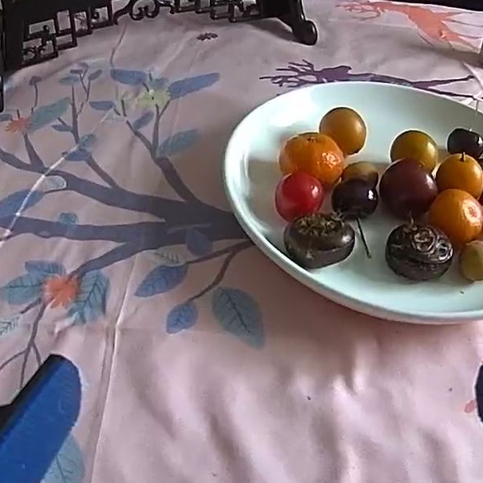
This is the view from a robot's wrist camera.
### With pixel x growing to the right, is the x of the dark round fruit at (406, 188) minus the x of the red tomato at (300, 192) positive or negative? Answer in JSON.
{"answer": "positive"}

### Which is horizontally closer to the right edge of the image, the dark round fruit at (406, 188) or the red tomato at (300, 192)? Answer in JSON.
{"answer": "the dark round fruit"}

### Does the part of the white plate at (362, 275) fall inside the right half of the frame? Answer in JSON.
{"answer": "yes"}

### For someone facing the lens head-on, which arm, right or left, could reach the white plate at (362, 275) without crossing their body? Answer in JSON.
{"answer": "left"}

